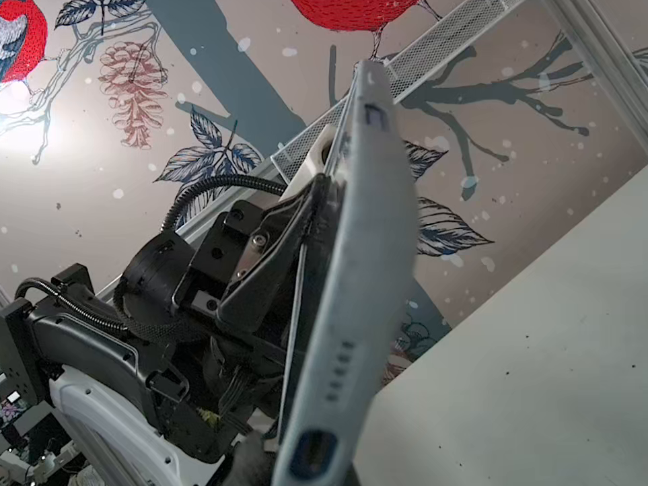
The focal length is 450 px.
Of the point at (158, 460) and the point at (594, 163), nearest the camera position is the point at (158, 460).
Of the point at (562, 382) and the point at (497, 198), nearest the camera position is the point at (562, 382).
Of the point at (219, 402) and the point at (531, 277), nearest the camera position is the point at (219, 402).
Looking through the camera, the point at (525, 166) is about 787mm away.
Measured point to point, the point at (531, 277) and the point at (562, 382) are 231mm apart.
Between the point at (219, 402) and the point at (497, 198), the distance is 626mm.
